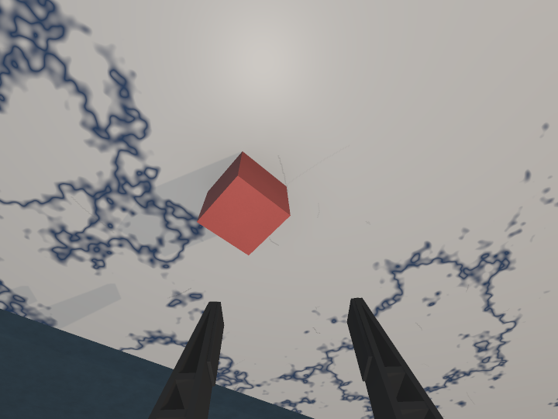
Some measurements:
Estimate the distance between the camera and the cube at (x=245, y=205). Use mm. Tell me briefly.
142 mm from the camera.
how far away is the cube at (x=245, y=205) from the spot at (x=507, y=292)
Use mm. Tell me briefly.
~213 mm
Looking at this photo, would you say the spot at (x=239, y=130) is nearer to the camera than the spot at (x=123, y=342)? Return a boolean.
True
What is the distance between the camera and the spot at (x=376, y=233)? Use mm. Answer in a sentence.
The spot at (x=376, y=233) sits about 193 mm away.
